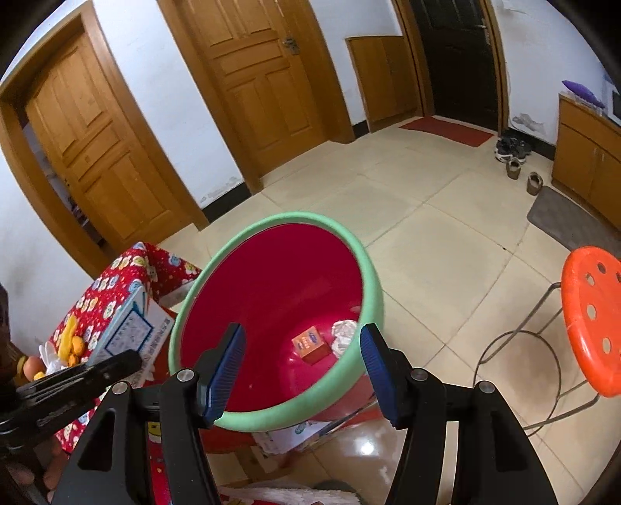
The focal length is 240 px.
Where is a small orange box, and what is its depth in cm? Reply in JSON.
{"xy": [311, 346], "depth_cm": 38.9}
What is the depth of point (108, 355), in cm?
12.6
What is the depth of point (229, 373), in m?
0.087
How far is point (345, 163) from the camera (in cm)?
153.0
